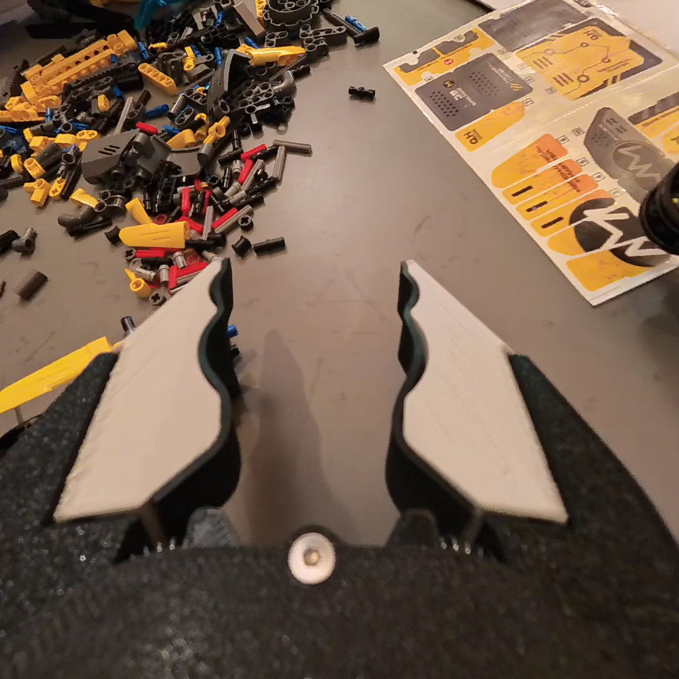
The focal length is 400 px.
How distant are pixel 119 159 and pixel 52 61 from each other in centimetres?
15.4

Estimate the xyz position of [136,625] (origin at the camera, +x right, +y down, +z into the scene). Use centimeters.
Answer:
(-2.3, 3.2, 4.8)

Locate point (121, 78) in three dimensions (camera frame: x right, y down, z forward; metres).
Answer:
(-0.156, -0.188, 0.262)

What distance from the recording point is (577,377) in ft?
0.538

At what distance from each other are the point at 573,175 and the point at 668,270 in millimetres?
60

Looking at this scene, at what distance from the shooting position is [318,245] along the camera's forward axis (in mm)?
200

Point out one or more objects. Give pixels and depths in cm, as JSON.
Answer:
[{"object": "sticker sheet", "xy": [559, 131], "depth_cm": 20.4}]

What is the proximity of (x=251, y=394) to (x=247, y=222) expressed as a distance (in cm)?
9.0

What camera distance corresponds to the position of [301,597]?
0.052 m

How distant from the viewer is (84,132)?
0.247 meters

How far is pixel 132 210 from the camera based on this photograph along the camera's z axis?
214 mm

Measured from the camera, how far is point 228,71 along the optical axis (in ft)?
0.729

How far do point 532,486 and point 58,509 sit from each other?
0.242ft

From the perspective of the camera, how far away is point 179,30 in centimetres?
27.4

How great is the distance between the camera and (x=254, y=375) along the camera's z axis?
179 millimetres
